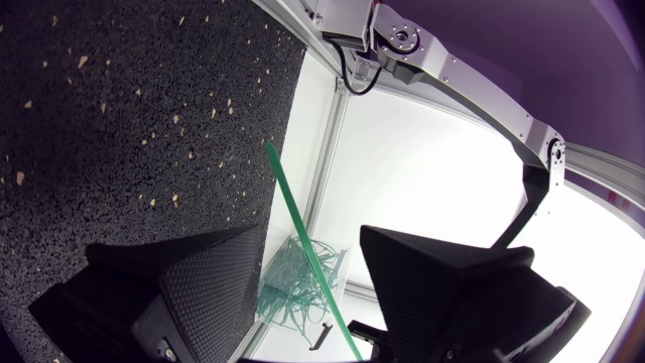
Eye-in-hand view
### What's farther from the viewpoint: the surface at (425,203) or the surface at (312,349)?
The surface at (425,203).

### What's farther from the viewpoint: the surface at (214,16) or the surface at (359,211)?
The surface at (359,211).

### What's farther from the viewpoint: the surface at (423,136) or the surface at (350,42)?
The surface at (423,136).

### Depth to the surface at (220,34), please.
133 mm.

### Roughly how far is the surface at (359,211) from the surface at (425,203) in the actual scene?
223 mm.

### need distance the surface at (312,349) to the surface at (350,42)
578 mm.

